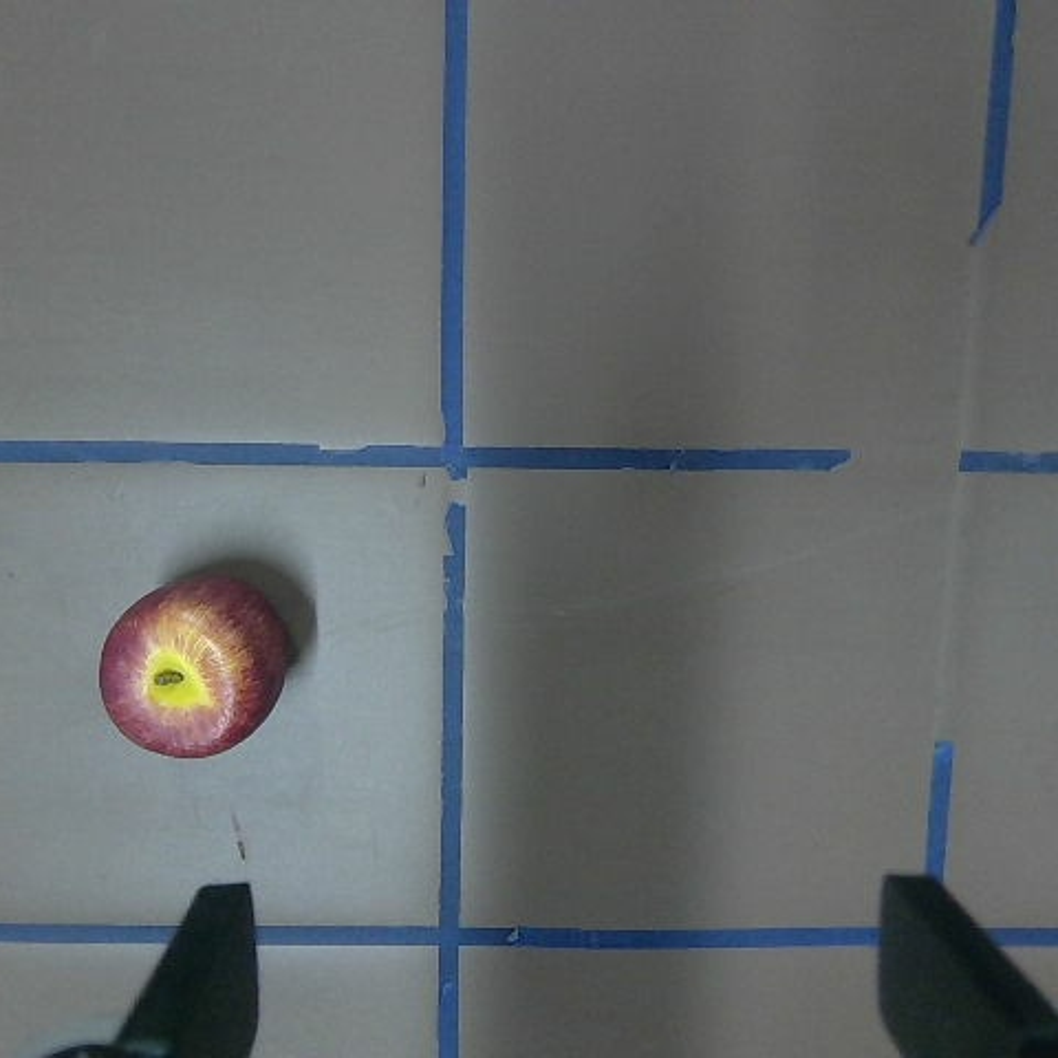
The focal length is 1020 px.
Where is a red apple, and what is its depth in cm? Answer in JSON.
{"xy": [195, 660], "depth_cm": 42.6}
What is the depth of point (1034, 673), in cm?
49.3
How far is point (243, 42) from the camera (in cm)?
44.9
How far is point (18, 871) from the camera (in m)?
0.502
